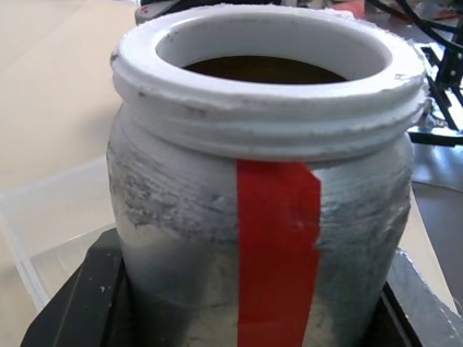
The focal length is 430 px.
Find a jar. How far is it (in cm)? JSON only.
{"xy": [259, 193], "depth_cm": 5.3}
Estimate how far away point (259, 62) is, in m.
0.072
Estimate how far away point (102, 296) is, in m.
0.066
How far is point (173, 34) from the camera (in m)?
0.065
